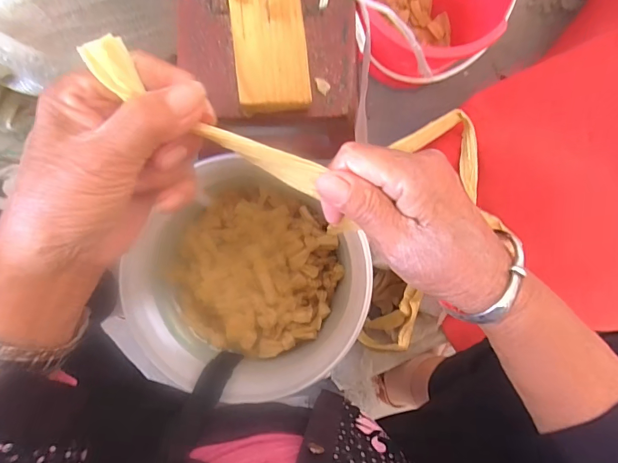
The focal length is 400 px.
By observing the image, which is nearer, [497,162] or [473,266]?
[473,266]

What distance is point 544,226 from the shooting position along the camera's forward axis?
19.63 inches

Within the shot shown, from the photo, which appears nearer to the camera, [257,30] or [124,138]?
[124,138]

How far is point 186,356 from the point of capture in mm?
454

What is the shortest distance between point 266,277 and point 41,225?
1.208 feet

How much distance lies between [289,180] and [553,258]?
1.399 feet

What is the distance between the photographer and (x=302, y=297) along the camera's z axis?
1.834 feet

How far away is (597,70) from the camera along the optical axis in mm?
499

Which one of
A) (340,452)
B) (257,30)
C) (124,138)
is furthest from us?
(340,452)

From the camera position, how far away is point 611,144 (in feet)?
1.57

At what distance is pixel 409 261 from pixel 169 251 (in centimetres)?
43.2

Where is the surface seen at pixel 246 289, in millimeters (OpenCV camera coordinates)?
(-81, 76, 522)

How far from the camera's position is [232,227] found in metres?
0.57

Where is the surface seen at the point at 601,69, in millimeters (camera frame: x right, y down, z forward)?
(365, -202, 497)

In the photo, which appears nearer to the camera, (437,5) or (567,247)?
(567,247)

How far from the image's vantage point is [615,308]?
1.596ft

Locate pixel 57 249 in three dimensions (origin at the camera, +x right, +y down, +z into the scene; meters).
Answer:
(-0.116, 0.008, 0.185)

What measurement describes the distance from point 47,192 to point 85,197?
0.02 metres

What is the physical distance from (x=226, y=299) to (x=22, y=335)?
32.4cm

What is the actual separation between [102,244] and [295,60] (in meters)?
0.15

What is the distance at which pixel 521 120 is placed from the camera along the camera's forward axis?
52.2 centimetres

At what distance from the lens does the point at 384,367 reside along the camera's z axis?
565 mm

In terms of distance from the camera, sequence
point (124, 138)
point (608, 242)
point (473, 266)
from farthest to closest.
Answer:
1. point (608, 242)
2. point (473, 266)
3. point (124, 138)
